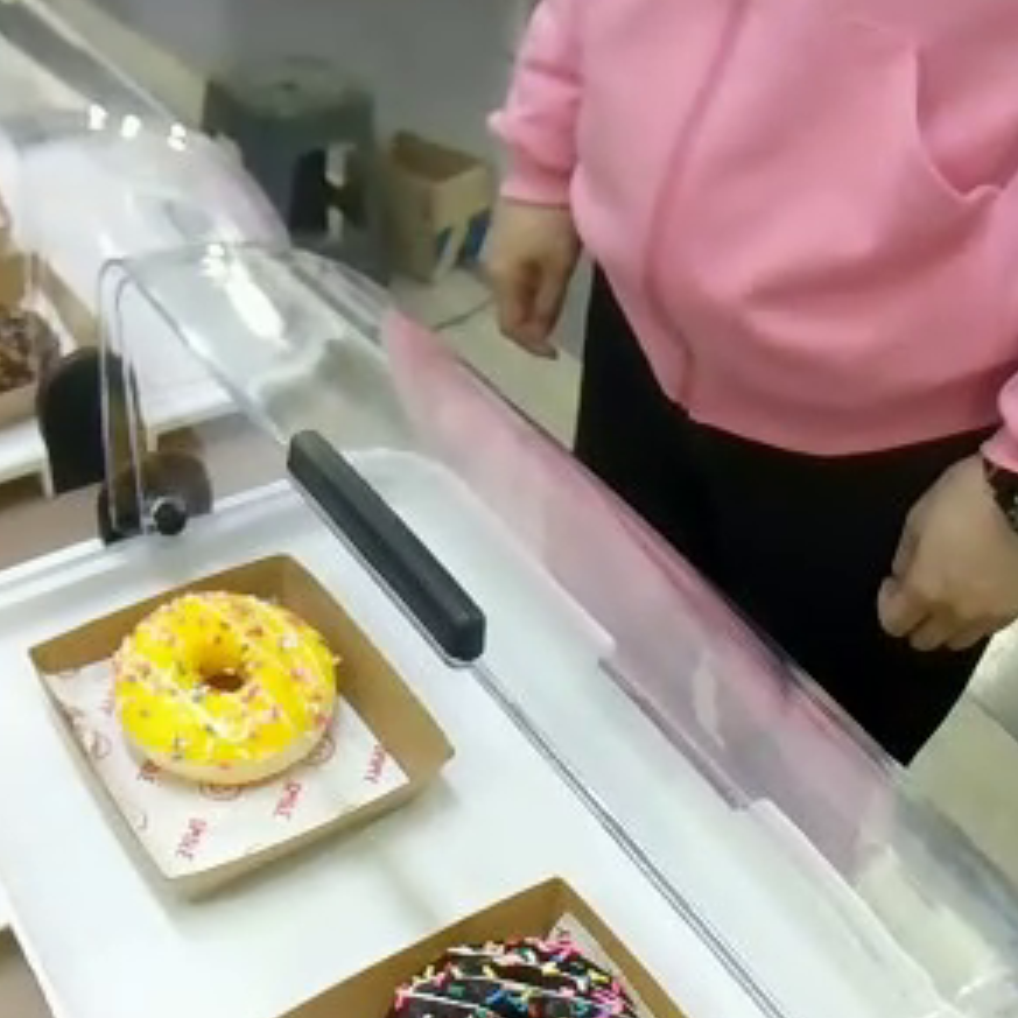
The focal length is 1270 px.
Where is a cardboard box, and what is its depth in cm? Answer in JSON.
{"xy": [257, 823], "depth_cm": 50.6}
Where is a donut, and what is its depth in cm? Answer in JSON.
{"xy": [529, 998], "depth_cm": 42.1}
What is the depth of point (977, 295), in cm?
59.4
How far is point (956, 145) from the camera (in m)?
0.541
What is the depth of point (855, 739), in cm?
37.0
